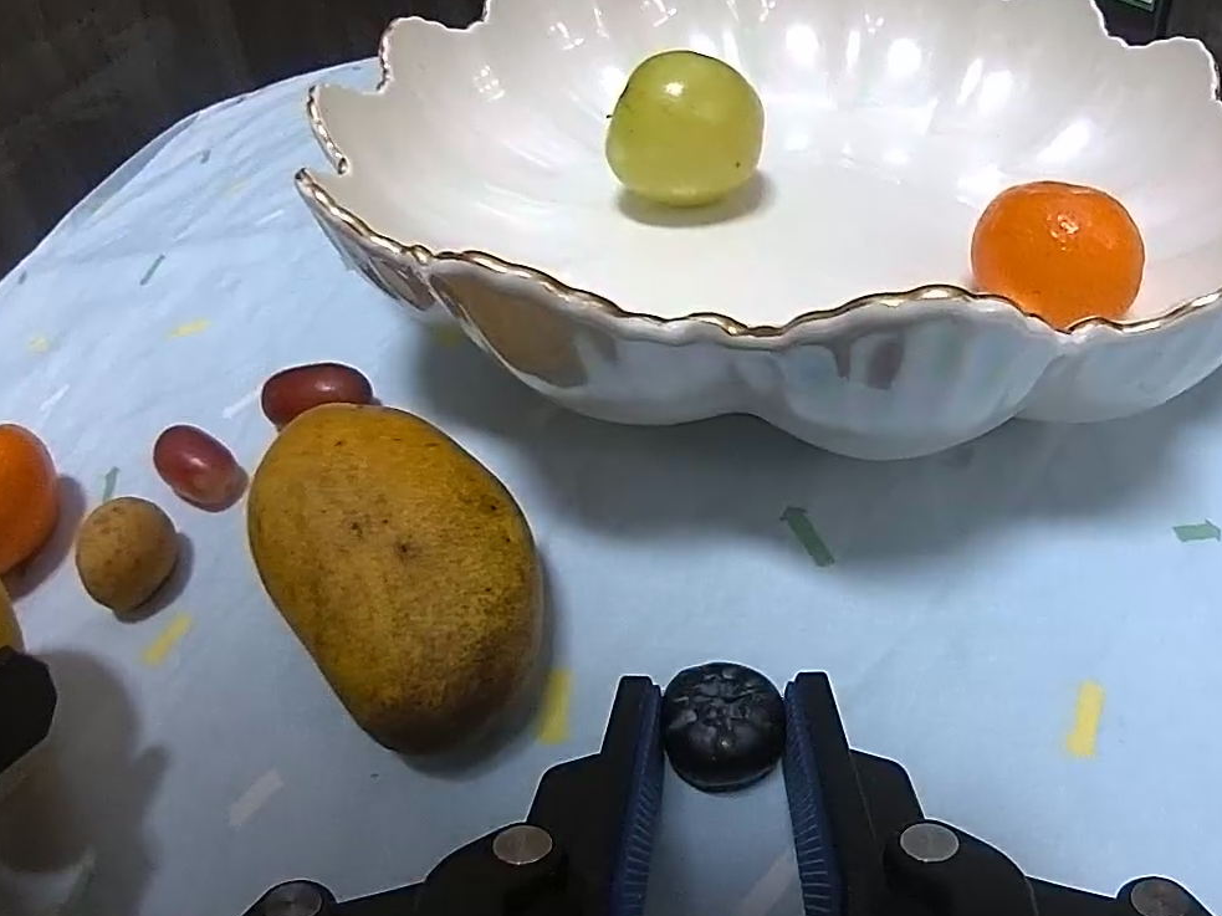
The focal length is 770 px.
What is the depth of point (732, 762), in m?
0.115
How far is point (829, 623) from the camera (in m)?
0.142
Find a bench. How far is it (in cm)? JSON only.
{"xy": [959, 612], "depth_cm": 14.2}
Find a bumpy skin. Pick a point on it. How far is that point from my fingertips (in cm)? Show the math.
Where the fingertips would meet: at (725, 707), depth: about 12.9 cm
Bumpy skin: at (725, 726), depth: about 11.6 cm
Ahead = object depth - fingertip depth = 11.6 - 12.9 = -1.3 cm
Right of the fingertips: about 0.0 cm
Down from the fingertips: about -0.1 cm
Distance = sqrt(ahead^2 + right^2 + down^2) = sqrt((-1.3)^2 + 0.0^2 + (-0.1)^2) = 1.3 cm
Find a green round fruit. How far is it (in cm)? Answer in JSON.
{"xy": [685, 129], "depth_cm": 19.6}
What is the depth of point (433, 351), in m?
0.197
